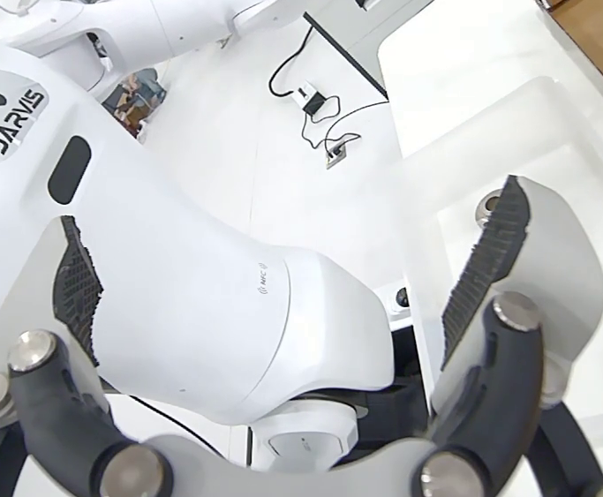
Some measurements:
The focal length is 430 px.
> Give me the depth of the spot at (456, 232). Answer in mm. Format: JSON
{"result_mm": 506}
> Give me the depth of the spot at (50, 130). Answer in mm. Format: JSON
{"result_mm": 317}
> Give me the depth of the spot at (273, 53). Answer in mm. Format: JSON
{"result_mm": 2882}
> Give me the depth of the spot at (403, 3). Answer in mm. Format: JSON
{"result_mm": 923}
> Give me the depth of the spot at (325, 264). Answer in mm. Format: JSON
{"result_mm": 559}
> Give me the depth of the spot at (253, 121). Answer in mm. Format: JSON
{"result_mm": 2675}
